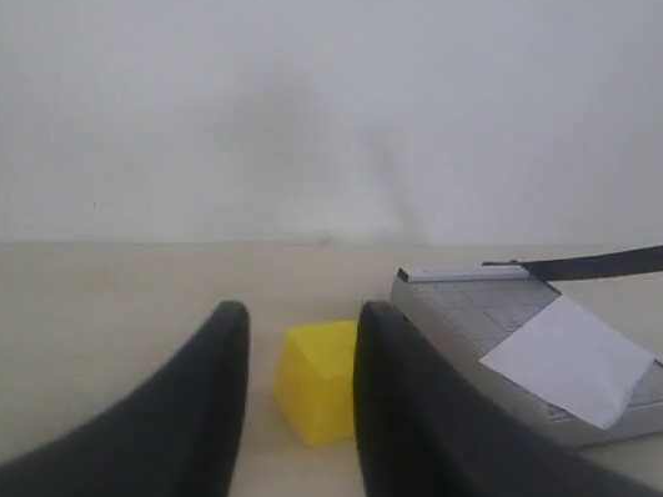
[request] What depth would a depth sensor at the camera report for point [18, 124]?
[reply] Approx. 55.5 centimetres
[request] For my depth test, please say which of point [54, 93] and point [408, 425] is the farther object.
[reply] Point [54, 93]
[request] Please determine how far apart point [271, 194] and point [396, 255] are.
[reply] Approx. 18.3 centimetres
